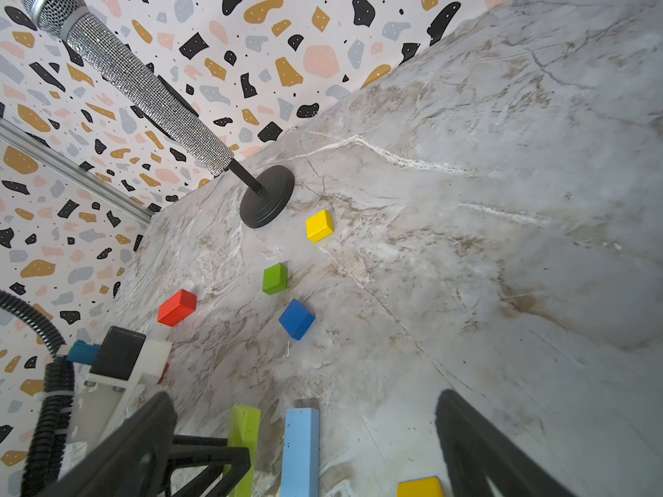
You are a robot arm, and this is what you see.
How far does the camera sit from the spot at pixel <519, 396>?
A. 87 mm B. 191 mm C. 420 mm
B. 191 mm
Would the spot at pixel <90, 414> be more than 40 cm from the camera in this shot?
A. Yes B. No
B. No
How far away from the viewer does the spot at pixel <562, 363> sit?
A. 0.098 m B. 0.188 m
B. 0.188 m
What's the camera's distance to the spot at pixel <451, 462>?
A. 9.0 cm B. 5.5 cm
A. 9.0 cm
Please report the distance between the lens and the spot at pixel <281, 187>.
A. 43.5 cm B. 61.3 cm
A. 43.5 cm
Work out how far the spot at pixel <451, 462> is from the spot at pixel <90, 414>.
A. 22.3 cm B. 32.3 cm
A. 22.3 cm
